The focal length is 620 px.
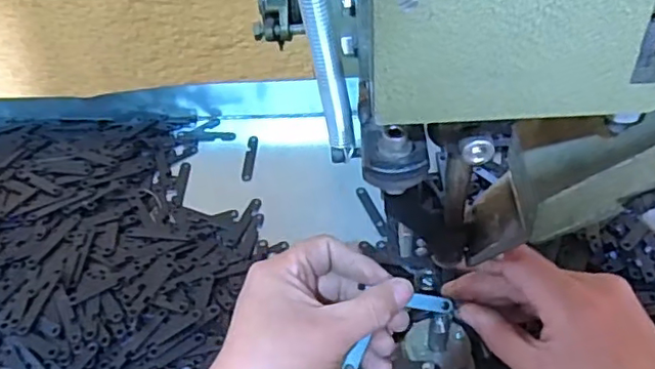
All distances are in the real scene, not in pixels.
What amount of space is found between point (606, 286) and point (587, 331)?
0.023m

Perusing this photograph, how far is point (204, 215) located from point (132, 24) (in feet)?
3.164

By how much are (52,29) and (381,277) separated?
4.053 feet

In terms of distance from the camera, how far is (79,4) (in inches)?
51.65

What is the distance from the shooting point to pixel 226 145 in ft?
1.796

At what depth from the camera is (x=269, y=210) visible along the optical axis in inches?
19.42

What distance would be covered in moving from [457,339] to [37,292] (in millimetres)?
283

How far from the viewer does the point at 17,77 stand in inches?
56.79

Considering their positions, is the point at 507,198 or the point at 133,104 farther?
the point at 133,104

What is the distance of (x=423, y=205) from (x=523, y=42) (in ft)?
0.438

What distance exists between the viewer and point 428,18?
178mm

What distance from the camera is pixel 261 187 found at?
51.2 centimetres

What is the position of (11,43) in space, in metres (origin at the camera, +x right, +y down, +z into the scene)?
(-0.709, -0.316, 1.393)

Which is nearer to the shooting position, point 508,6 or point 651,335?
point 508,6

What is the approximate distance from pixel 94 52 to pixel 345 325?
4.089 feet

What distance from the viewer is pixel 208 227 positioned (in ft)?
1.573

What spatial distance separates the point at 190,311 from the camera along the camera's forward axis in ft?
1.349

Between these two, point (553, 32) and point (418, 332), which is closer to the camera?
point (553, 32)

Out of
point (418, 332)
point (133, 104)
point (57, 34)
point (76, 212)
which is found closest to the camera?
point (418, 332)

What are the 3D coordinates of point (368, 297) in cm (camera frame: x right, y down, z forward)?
(2.2, 6.1, 33.7)

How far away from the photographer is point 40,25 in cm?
133.8

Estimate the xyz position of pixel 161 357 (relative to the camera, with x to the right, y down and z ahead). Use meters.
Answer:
(-0.105, 0.109, 0.391)

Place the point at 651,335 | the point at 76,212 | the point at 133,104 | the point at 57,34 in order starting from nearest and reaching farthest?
the point at 651,335 < the point at 76,212 < the point at 133,104 < the point at 57,34
